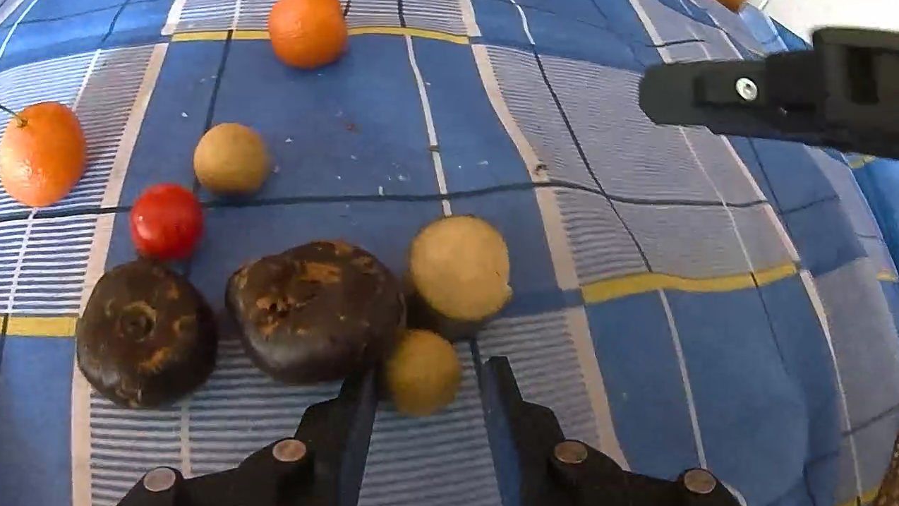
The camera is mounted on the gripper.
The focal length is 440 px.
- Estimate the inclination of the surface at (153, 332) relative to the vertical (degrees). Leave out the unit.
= 79
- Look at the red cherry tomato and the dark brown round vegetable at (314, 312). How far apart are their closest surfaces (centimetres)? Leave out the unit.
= 2.5
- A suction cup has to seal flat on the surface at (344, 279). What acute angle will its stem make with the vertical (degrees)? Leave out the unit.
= 18
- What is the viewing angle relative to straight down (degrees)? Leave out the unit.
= 32
